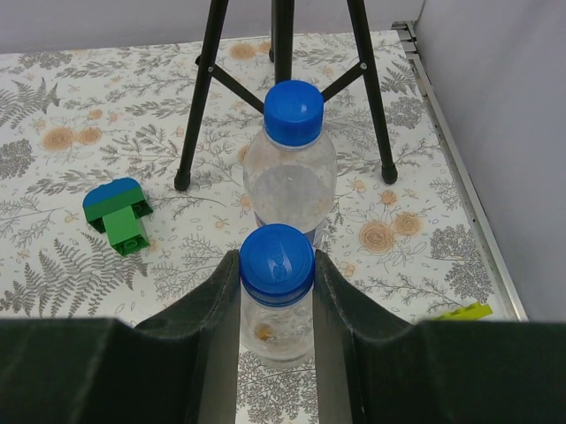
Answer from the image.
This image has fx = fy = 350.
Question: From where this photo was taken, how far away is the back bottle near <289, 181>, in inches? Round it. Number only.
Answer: 8

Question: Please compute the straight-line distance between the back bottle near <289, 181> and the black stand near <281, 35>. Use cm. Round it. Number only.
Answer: 19

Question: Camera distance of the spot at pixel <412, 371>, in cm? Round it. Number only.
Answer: 4

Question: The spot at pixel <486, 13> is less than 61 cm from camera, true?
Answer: Yes.

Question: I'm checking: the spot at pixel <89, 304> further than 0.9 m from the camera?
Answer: No.

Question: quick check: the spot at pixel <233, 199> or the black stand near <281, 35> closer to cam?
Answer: black stand near <281, 35>

